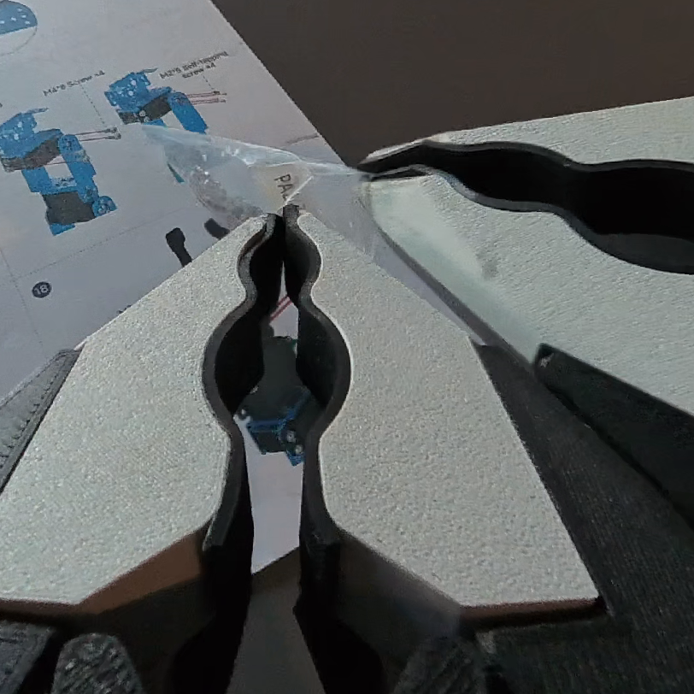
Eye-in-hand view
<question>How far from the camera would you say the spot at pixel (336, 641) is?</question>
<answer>15.5 centimetres</answer>
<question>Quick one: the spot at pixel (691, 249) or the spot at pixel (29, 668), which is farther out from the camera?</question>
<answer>the spot at pixel (691, 249)</answer>
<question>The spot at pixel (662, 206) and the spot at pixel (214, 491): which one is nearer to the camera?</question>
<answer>the spot at pixel (214, 491)</answer>
